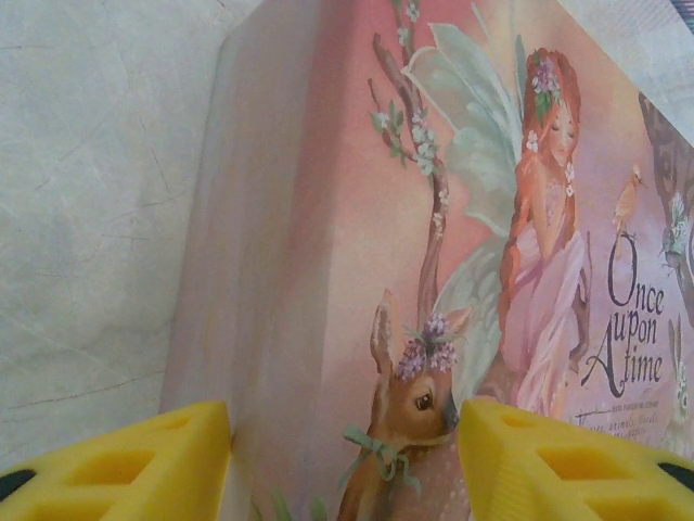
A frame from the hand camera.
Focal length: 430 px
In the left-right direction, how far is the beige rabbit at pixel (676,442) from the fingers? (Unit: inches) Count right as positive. +6.0
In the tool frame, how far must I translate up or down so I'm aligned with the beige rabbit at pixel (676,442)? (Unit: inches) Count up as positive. -3.4
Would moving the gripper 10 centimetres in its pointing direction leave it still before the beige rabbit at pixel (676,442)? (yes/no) no
